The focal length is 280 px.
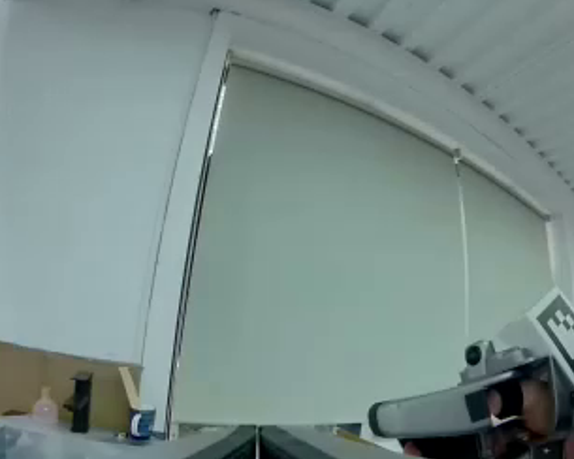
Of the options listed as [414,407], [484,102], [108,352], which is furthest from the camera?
[484,102]

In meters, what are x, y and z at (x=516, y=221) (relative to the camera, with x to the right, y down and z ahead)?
(2.208, -0.168, 2.423)

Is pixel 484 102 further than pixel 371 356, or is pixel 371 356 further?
pixel 484 102

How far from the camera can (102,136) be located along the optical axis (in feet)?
3.204

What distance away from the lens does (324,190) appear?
1.524m

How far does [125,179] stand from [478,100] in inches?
101.80

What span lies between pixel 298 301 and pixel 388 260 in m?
0.618

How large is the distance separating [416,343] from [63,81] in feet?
7.195

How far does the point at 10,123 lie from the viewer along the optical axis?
2.759 feet

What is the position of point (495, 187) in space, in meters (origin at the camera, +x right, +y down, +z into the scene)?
(1.920, -0.455, 2.398)

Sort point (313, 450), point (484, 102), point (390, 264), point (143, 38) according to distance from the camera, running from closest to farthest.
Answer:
point (313, 450)
point (143, 38)
point (390, 264)
point (484, 102)

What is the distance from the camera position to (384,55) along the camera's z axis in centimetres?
176.0

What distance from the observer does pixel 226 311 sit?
1.121 metres

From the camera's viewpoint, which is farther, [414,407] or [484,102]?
[484,102]

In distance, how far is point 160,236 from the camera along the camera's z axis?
0.938 meters

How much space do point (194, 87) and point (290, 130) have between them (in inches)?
22.48

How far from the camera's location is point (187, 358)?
994mm

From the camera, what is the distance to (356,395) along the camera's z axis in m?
1.229

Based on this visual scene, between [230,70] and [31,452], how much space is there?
1.913 metres

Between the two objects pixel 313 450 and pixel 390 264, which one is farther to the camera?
pixel 390 264

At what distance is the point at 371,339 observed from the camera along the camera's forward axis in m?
1.361

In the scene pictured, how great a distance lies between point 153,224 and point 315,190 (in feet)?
2.771

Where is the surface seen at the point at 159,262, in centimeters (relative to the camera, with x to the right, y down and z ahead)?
(-42.6, 10.0, 88.5)
